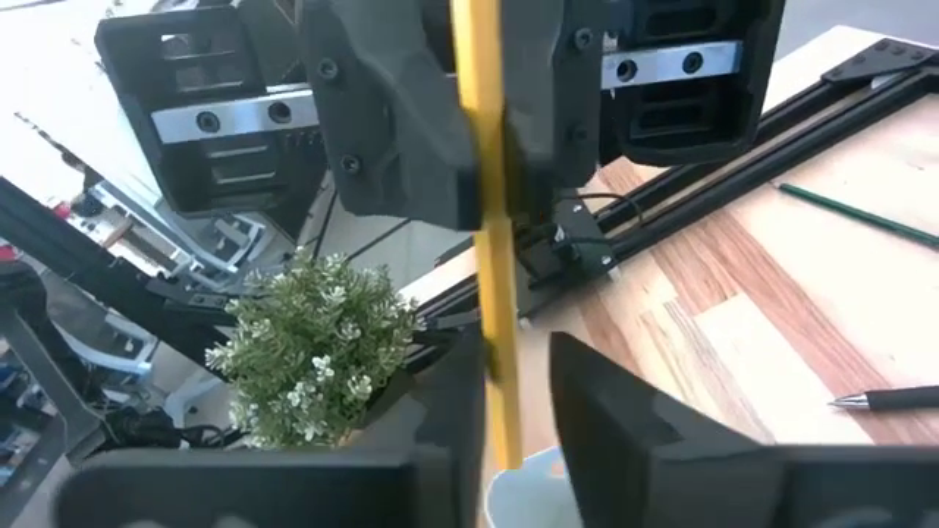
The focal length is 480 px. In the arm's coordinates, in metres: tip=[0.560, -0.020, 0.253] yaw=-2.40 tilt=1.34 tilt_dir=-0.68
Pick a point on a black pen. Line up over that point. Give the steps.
Black pen: at (911, 398)
Going straight down, the gripper lands at: (517, 347)
Error right in the image ≈ 0.134 m
Error up in the image ≈ 0.096 m (measured parallel to the ground, though from here the point appears below the landing spot)
Image right, in the arm's axes = (cos(yaw), sin(yaw)) = (cos(-2.40), sin(-2.40)) = (-0.737, -0.675)
Image up, in the arm's axes = (-sin(yaw), cos(yaw)) = (0.675, -0.737)
Move = error right × image right + error up × image up = 0.134 × (-0.737, -0.675) + 0.096 × (0.675, -0.737) = (-0.034, -0.161) m
New position = tip + move = (0.560, -0.020) + (-0.034, -0.161) = (0.526, -0.181) m
Distance to move = √((-0.034)² + (-0.161)²) = 0.165 m
Already lined up (within 0.02 m)? 0.165 ≥ 0.02, so no
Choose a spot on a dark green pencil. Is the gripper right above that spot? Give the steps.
Dark green pencil: at (911, 233)
Going straight down, the gripper lands at: (517, 347)
Error right in the image ≈ 0.207 m
Error up in the image ≈ 0.207 m
Image right, in the arm's axes = (cos(yaw), sin(yaw)) = (cos(-2.40), sin(-2.40)) = (-0.737, -0.675)
Image up, in the arm's axes = (-sin(yaw), cos(yaw)) = (0.675, -0.737)
Move = error right × image right + error up × image up = 0.207 × (-0.737, -0.675) + 0.207 × (0.675, -0.737) = (-0.013, -0.292) m
New position = tip + move = (0.560, -0.020) + (-0.013, -0.292) = (0.547, -0.312) m
Distance to move = √((-0.013)² + (-0.292)²) = 0.292 m
Lined up (within 0.02 m)? 0.292 ≥ 0.02, so no
